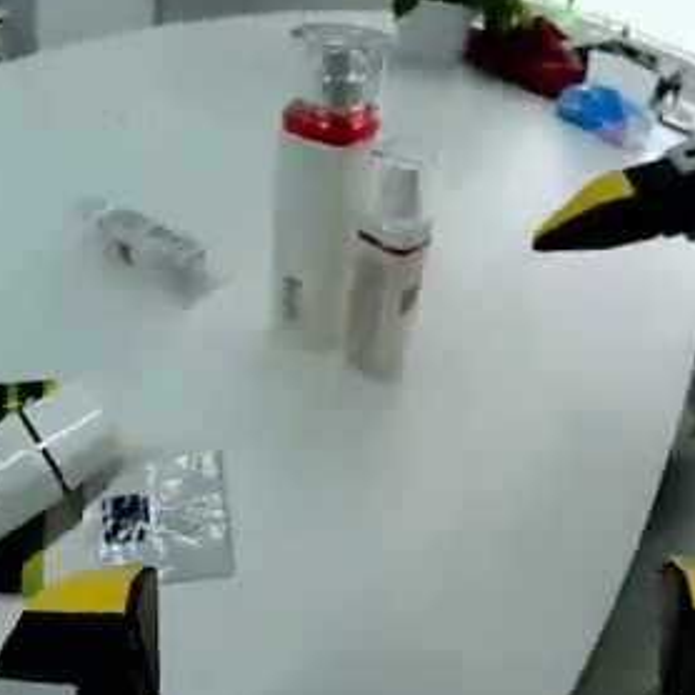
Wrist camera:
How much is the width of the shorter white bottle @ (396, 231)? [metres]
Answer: Around 0.031m
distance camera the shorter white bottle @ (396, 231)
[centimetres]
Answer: Around 22.6cm
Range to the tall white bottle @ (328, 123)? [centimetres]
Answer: Around 21.1cm
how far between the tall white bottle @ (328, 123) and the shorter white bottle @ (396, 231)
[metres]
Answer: Around 0.056m
